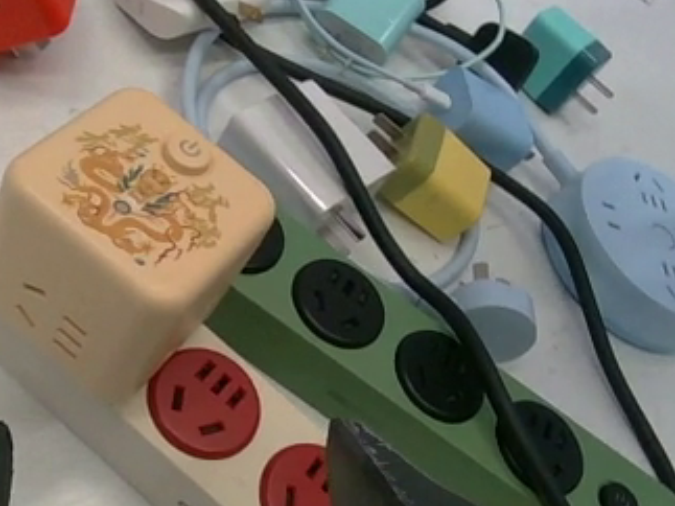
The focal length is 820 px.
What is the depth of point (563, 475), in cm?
27.9
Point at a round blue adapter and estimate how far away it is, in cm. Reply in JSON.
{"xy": [665, 266], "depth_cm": 38.2}
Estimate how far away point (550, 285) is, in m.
0.39
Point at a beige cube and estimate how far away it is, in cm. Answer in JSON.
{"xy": [126, 218], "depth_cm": 19.4}
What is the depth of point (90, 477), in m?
0.25
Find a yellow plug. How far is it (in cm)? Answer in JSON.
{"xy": [437, 187], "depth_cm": 34.8}
